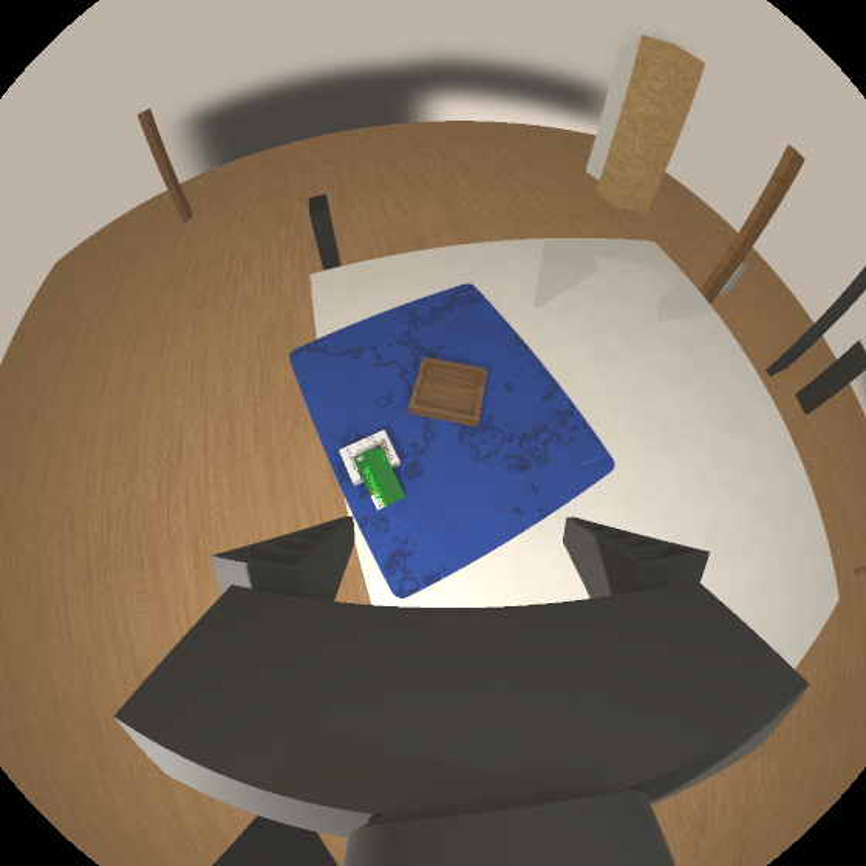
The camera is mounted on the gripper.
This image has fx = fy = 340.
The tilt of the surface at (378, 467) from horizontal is 19 deg.
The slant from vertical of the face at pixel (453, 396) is 90 deg.
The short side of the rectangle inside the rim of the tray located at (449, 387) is 3 inches.
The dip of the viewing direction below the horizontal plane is 65 deg.
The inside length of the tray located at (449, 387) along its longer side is 3 inches.
